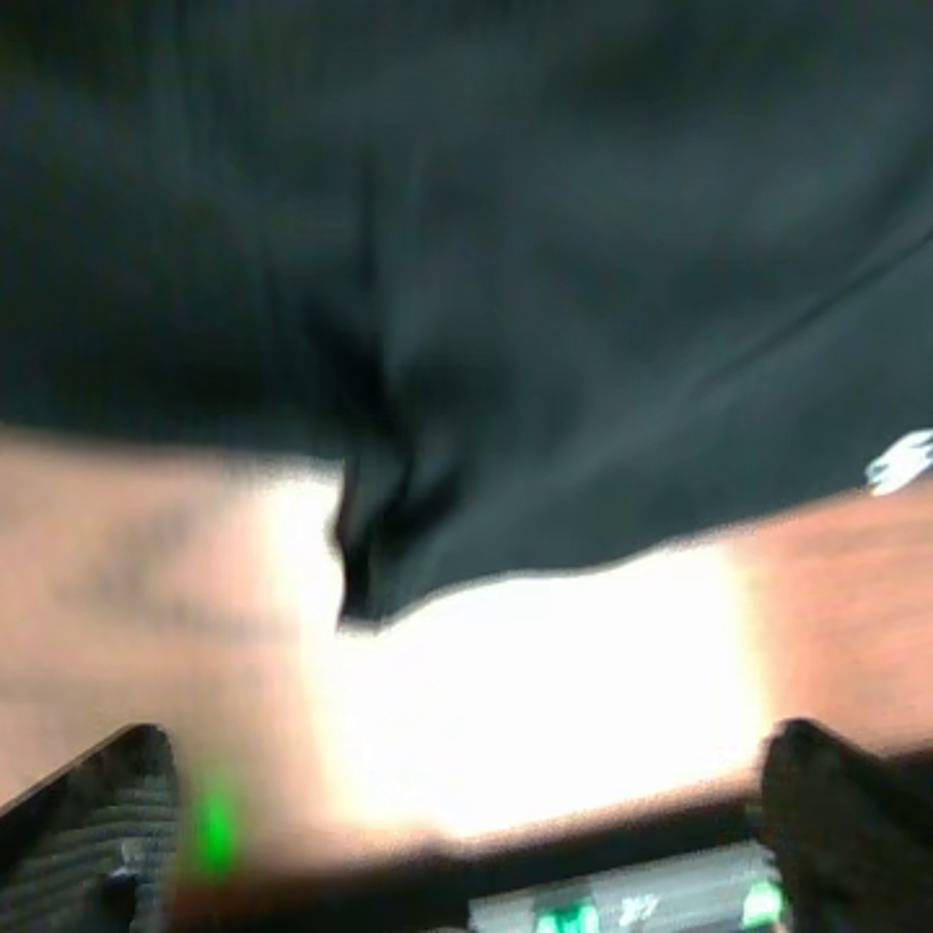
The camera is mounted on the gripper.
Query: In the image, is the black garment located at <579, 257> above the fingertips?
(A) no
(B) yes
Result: B
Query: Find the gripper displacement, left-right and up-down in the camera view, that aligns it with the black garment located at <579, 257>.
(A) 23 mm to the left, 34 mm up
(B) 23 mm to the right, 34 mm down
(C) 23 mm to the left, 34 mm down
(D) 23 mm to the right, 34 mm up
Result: D
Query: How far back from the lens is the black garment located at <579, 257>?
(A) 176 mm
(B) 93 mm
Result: A
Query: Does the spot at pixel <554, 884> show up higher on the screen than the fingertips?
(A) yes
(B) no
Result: B
